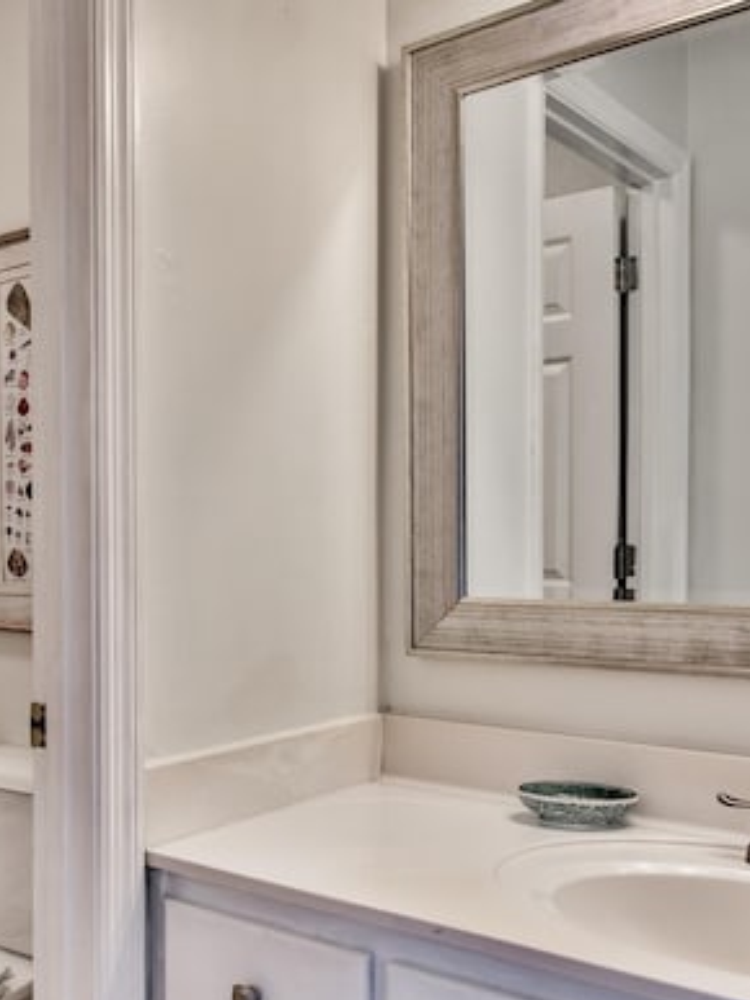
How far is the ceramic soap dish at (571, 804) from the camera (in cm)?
131.0
